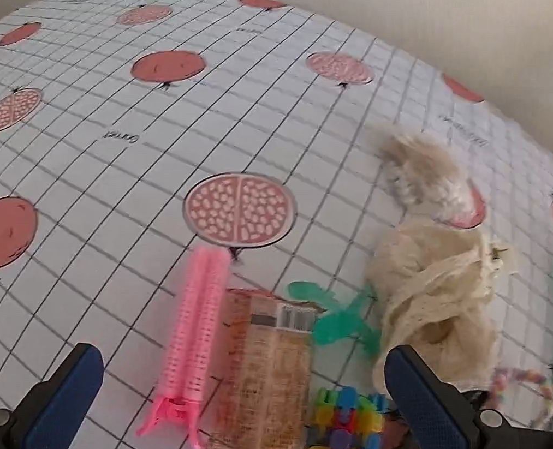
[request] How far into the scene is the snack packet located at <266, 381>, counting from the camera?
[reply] 14.6 centimeters
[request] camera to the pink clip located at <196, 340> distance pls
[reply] 15.2 centimeters
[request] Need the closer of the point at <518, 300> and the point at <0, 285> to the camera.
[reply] the point at <0, 285>
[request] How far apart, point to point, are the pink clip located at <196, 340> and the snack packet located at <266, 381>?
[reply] 4.0 centimeters
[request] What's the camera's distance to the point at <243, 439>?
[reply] 13.2 centimeters
